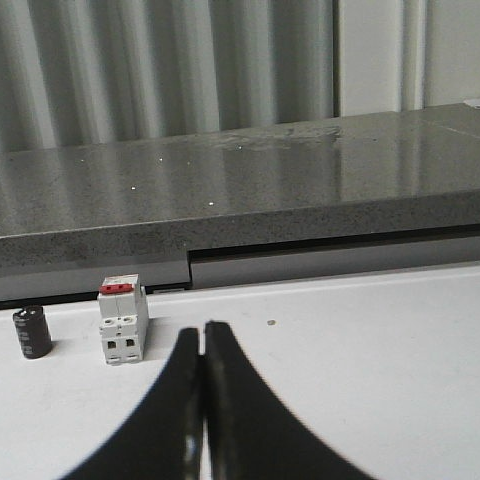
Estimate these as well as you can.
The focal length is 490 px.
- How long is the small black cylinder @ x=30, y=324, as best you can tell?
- 0.051 m
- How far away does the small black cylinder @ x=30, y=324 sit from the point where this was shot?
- 0.484 m
